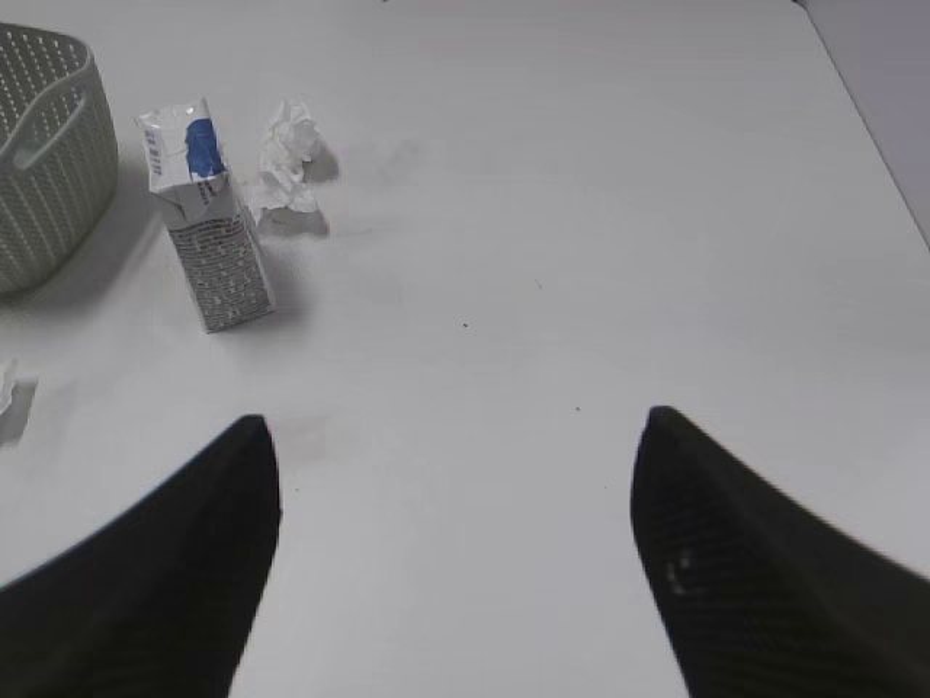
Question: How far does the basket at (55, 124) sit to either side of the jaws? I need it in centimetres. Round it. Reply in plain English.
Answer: Relative to the jaws, the side-to-side position of the basket at (55, 124) is 21 centimetres left.

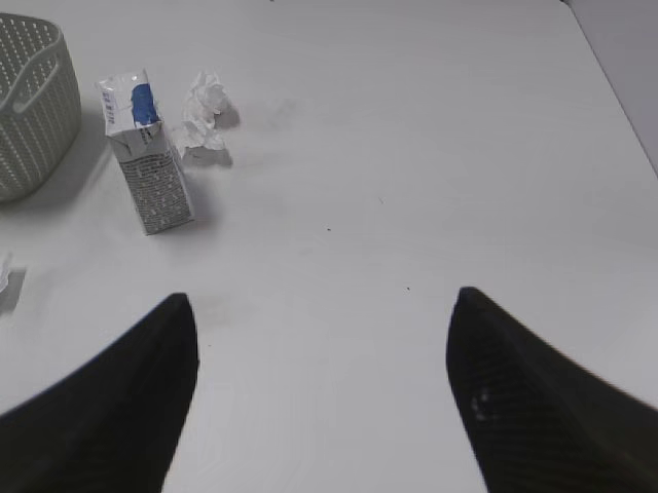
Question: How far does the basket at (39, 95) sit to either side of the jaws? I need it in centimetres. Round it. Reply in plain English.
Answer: Relative to the jaws, the side-to-side position of the basket at (39, 95) is 21 centimetres left.

